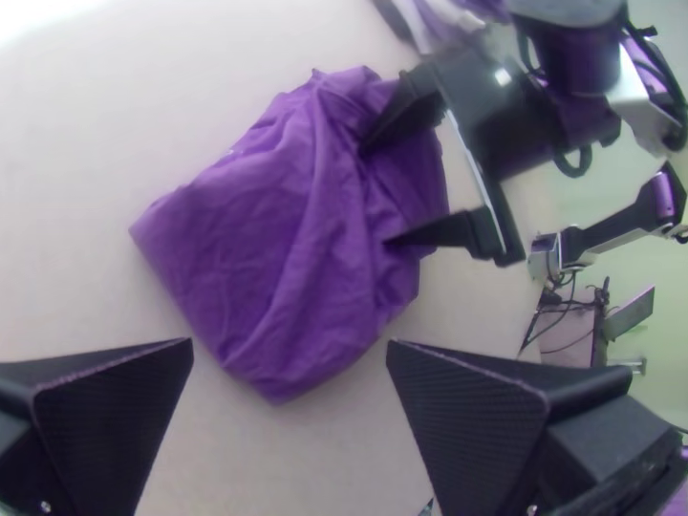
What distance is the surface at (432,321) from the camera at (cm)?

~38.4 cm.

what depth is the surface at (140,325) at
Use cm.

~20.3 cm.

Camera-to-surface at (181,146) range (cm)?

~23.2 cm.

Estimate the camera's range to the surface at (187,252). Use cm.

~19.7 cm.

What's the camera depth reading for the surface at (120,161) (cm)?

~20.2 cm.

